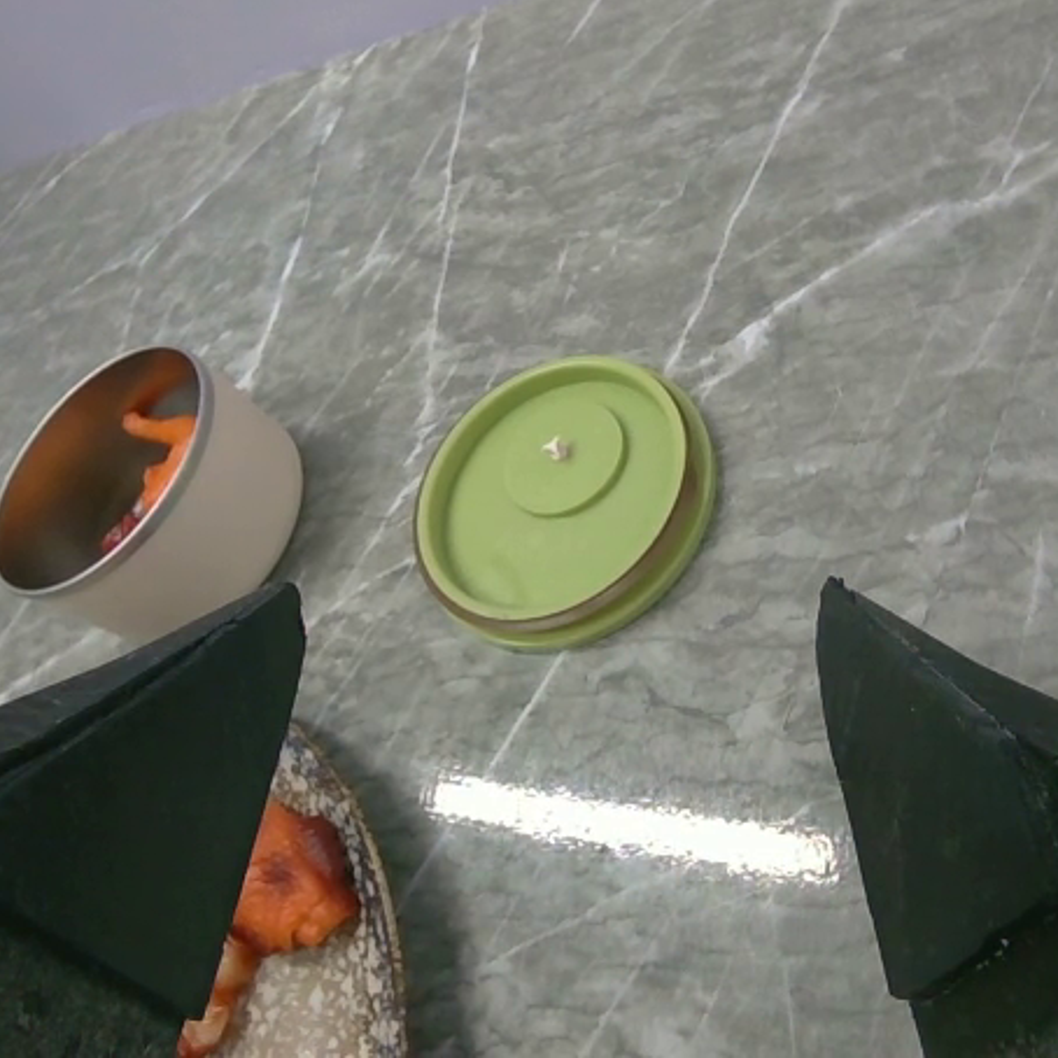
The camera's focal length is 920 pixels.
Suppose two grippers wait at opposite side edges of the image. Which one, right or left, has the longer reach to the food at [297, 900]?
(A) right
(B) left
(A)
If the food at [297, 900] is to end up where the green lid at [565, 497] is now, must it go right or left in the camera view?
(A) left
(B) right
(B)
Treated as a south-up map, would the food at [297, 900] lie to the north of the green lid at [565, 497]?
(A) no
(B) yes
(B)
